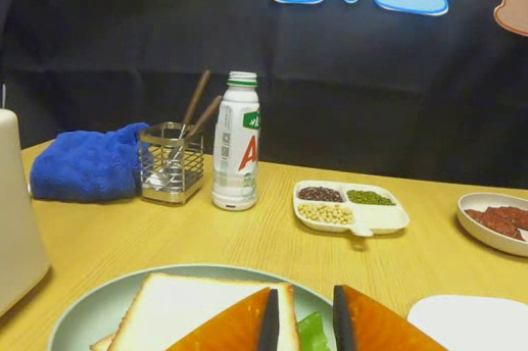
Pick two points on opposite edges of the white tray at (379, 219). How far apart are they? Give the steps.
Physical size ≈ 16.3 cm
Edge pixels: (293, 203), (408, 214)
Size in the image = √((408 - 293)² + (214 - 203)²) = 116 px
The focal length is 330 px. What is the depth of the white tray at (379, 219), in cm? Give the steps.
Depth = focal length × physical size / size in the image = 330 × 16.3 / 116 = 46.4 cm
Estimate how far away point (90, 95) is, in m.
0.65
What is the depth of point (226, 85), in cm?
63.4
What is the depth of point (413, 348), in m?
0.09
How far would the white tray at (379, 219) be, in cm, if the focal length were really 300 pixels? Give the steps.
Depth = focal length × physical size / size in the image = 300 × 16.3 / 116 = 42.2 cm
